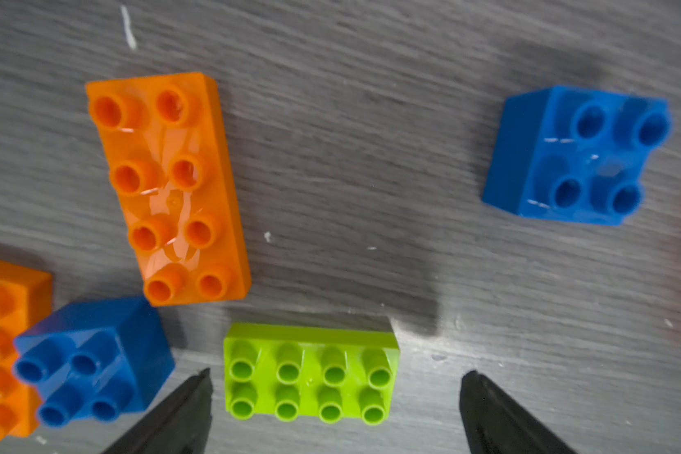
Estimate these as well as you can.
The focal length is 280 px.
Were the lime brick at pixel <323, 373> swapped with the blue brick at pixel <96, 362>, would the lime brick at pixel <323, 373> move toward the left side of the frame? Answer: yes
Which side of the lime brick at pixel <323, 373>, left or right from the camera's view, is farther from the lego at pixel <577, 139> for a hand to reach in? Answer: left
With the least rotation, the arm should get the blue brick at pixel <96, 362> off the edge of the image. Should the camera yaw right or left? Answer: right
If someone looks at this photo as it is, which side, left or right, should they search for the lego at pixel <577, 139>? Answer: right
